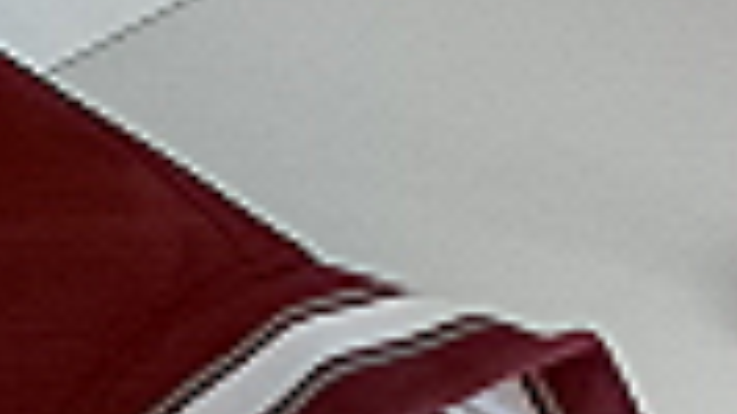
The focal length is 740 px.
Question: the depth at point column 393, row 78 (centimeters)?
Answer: approx. 30.1 cm

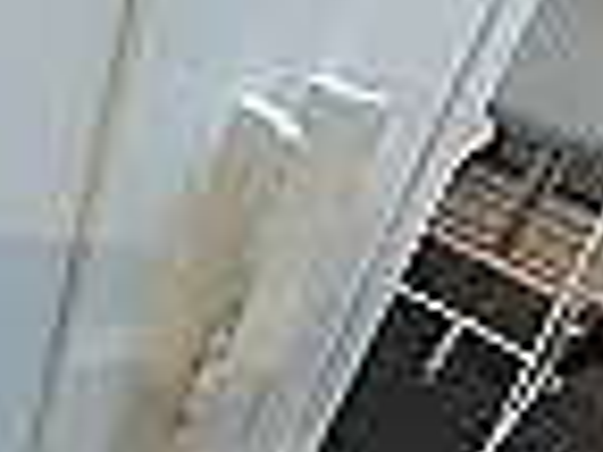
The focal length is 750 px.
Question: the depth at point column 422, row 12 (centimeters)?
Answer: approx. 41.7 cm

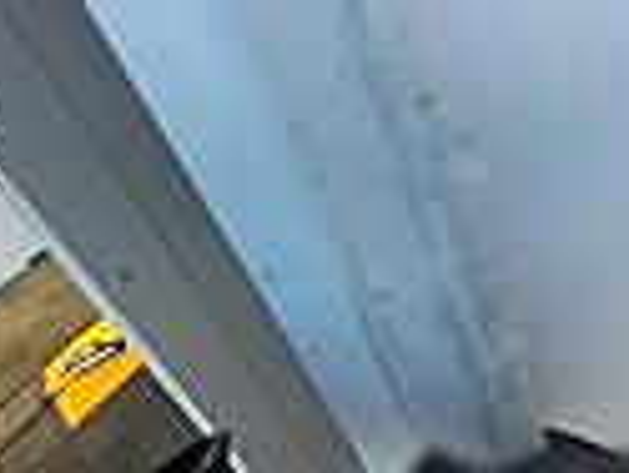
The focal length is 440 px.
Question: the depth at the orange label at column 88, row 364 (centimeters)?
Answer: approx. 182.4 cm

